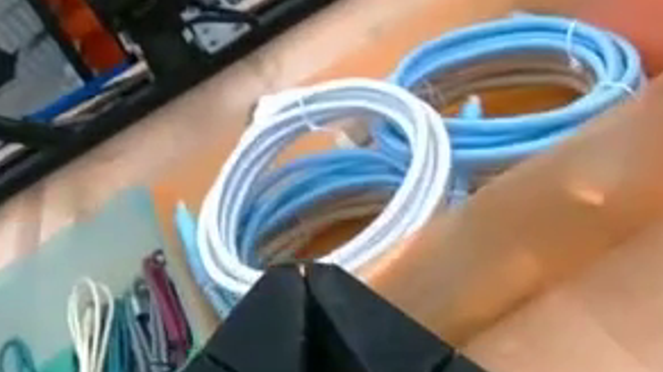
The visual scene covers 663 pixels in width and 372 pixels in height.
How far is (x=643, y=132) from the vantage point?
1.015ft

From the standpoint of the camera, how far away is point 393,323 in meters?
0.085

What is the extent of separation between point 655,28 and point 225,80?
432 mm

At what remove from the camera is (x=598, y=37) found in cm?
38.7

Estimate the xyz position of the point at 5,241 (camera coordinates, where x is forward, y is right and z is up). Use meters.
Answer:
(0.644, -0.298, -0.052)

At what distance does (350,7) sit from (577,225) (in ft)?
1.460

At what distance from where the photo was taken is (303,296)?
9.3cm

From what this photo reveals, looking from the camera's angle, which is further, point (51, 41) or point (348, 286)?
point (51, 41)

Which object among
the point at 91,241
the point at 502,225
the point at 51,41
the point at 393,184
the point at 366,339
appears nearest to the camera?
the point at 366,339

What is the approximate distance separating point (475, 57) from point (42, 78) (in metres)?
2.751

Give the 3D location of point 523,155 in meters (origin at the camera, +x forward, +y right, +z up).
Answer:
(0.329, 0.080, 0.013)

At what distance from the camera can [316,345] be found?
88 mm

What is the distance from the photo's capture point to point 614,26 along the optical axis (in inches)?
15.48

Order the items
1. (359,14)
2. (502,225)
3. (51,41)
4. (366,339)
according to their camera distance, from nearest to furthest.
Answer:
(366,339)
(502,225)
(359,14)
(51,41)

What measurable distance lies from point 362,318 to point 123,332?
35.4cm

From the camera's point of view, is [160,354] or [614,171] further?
[160,354]

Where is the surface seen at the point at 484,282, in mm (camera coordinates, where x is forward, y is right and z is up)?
(314, 61, -39)

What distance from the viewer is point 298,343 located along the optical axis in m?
0.078

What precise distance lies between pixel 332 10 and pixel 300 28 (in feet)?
0.117

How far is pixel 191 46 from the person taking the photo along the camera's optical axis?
0.728 m

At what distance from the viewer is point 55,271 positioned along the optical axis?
1.419 feet
